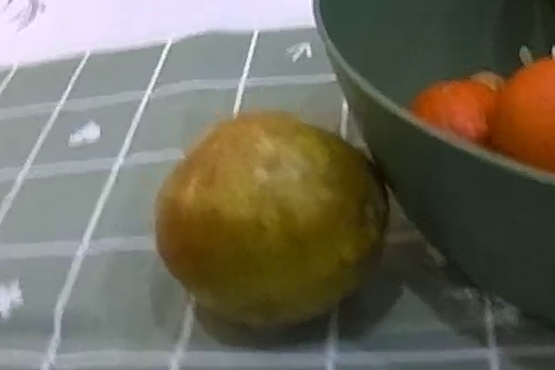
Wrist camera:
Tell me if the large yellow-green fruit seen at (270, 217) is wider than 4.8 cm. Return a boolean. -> true
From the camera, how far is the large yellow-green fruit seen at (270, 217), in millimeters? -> 180 mm or so.
